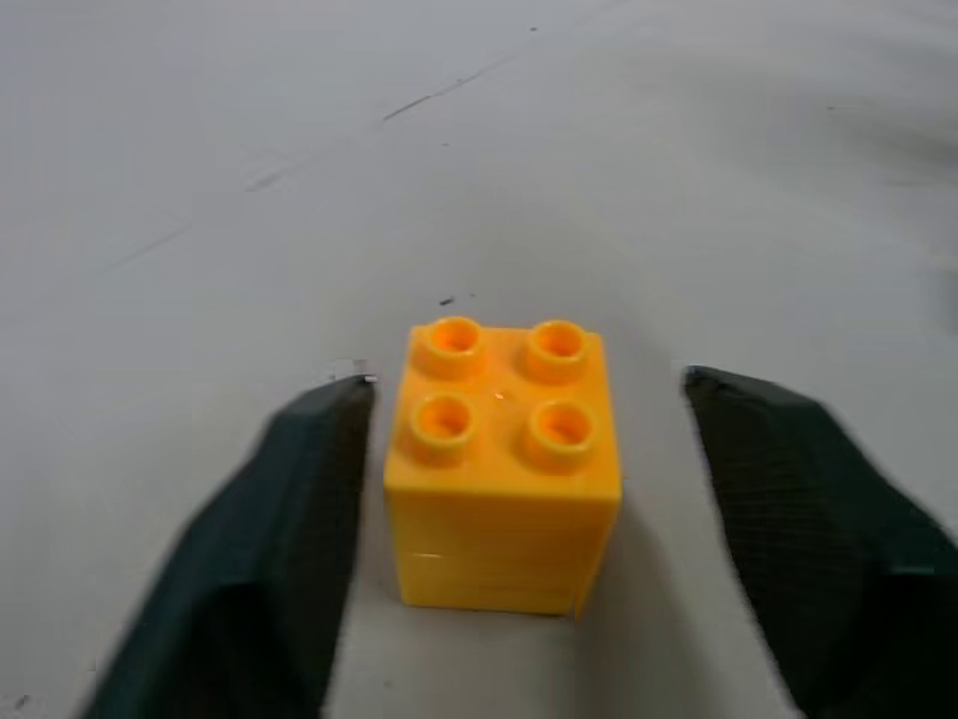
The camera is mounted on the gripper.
What's the actual width across the yellow-orange cube?
A. 2.0 centimeters
B. 3.0 centimeters
C. 0.9 centimeters
D. 1.3 centimeters
Answer: B.
What's the real length of the yellow-orange cube, longest dimension?
A. 2.6 centimeters
B. 4.5 centimeters
Answer: B.
How far is the yellow-orange cube from me, looking through this camera?
A. 13.8 centimeters
B. 7.6 centimeters
Answer: B.
